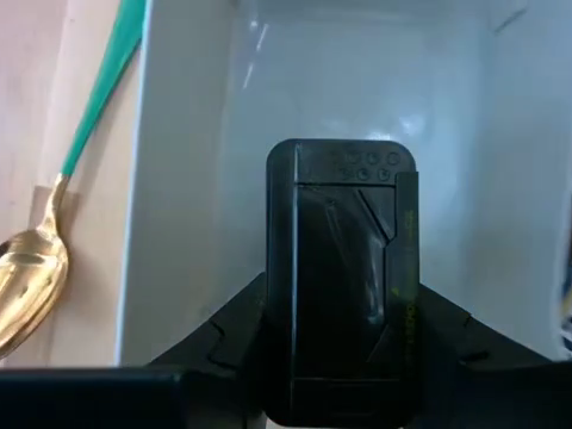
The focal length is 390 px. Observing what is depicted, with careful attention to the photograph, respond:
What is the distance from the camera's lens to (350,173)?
7.7 cm

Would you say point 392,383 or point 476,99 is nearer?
point 392,383

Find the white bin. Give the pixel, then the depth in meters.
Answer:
(190, 179), 0.153 meters

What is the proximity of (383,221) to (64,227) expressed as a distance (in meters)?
0.167

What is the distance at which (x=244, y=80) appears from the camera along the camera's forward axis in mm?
180

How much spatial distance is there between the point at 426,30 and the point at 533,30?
4.6 cm

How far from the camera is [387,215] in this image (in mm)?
76

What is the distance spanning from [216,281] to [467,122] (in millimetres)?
138

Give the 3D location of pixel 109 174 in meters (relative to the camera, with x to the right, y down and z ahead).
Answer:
(-0.085, -0.019, 0.185)

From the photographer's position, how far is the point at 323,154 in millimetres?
78

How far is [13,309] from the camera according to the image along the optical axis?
0.161m

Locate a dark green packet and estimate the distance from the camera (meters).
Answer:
[343,280], 0.074 meters

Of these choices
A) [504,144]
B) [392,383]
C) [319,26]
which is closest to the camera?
[392,383]

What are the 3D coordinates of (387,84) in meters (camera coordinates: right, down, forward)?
(0.048, -0.061, 0.180)

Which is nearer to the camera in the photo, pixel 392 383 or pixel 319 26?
pixel 392 383

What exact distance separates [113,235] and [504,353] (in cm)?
17.2

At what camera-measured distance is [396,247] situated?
7.5cm

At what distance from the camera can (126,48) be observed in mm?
182

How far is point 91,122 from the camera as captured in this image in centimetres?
18.2
